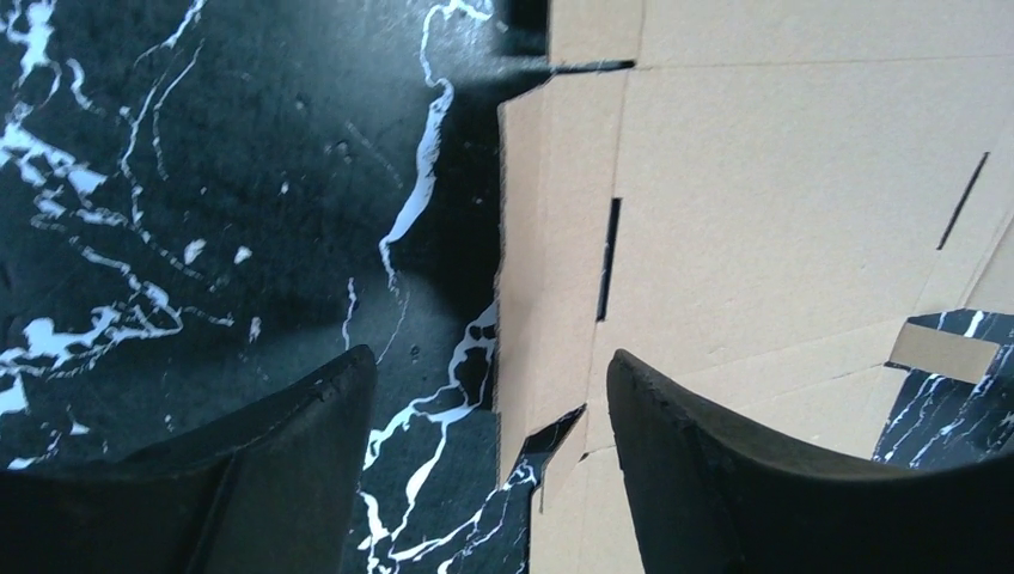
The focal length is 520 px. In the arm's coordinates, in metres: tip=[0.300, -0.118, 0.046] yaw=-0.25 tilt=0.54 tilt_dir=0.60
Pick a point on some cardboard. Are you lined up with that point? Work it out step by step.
Cardboard: at (793, 144)
Where the gripper would land: (457, 305)
Error right in the picture ≈ 0.134 m
Error up in the picture ≈ 0.045 m
Picture right, in the arm's axes = (cos(yaw), sin(yaw)) = (cos(-0.25), sin(-0.25)) = (0.969, -0.247)
Picture up, in the arm's axes = (-sin(yaw), cos(yaw)) = (0.247, 0.969)
Move = error right × picture right + error up × picture up = 0.134 × (0.969, -0.247) + 0.045 × (0.247, 0.969) = (0.141, 0.011) m
New position = tip + move = (0.300, -0.118) + (0.141, 0.011) = (0.441, -0.107) m
Length of the move = √(0.141² + 0.011²) = 0.141 m
Lined up (within 0.02 m)? 0.141 ≥ 0.02, so no
